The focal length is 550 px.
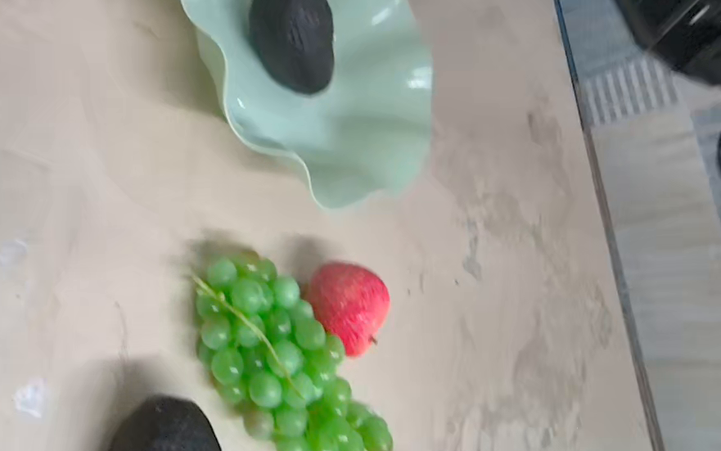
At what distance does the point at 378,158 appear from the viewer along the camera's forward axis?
41.9 cm

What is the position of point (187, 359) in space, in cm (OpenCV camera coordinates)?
(-10.4, 7.4, 31.6)

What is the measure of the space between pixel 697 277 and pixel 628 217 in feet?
0.317

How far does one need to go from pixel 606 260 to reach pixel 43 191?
69.3 centimetres

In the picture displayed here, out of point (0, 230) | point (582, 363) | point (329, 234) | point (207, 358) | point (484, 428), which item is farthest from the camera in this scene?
point (582, 363)

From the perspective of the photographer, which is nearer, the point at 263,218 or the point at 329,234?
the point at 263,218

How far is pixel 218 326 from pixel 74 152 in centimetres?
12.4

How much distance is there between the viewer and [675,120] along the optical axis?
0.834 metres

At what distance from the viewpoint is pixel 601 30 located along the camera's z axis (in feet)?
2.950

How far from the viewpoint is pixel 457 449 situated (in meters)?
0.491

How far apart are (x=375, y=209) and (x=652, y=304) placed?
501mm

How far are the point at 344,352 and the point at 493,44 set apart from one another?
0.465 m

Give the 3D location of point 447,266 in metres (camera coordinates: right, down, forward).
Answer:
(0.068, 0.032, 0.534)

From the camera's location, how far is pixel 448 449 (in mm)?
482

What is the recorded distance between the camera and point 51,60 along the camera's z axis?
0.911 ft

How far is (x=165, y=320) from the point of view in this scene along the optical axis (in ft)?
1.015

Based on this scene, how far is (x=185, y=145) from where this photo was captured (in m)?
0.339

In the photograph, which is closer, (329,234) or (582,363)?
(329,234)

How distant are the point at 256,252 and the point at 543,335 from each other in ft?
1.203

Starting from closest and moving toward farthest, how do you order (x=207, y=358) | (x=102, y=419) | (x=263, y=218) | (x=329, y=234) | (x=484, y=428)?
(x=102, y=419) < (x=207, y=358) < (x=263, y=218) < (x=329, y=234) < (x=484, y=428)

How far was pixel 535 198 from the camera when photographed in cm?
68.8

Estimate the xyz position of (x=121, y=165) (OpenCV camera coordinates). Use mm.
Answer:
(-142, -33, 302)
